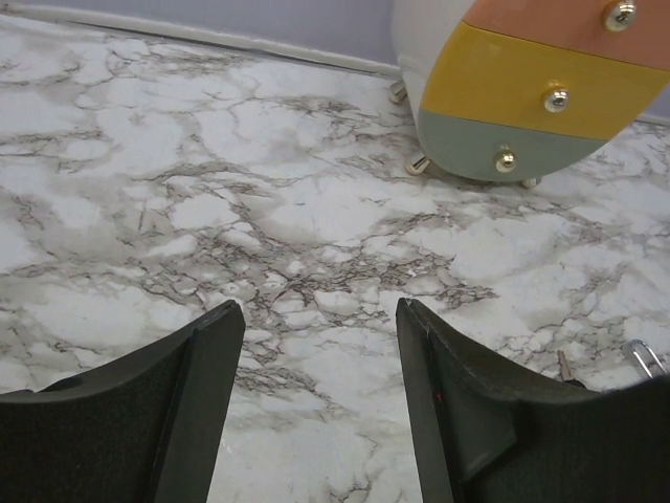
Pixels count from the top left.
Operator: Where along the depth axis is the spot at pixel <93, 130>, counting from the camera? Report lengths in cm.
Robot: About 39.1 centimetres.
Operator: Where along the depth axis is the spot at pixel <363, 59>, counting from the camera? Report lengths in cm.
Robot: About 56.5 centimetres.
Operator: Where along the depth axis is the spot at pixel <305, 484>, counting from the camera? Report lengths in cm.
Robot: About 27.7 centimetres.
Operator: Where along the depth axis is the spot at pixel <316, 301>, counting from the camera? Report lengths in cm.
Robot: About 35.3 centimetres.
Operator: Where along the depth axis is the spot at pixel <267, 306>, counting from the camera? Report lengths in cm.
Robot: About 33.9 centimetres.
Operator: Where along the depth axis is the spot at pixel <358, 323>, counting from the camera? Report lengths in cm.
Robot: About 35.2 centimetres.
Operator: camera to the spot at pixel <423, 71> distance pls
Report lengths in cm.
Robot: About 37.0 centimetres.
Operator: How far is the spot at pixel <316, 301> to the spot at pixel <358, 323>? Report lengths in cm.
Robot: About 4.0 centimetres.
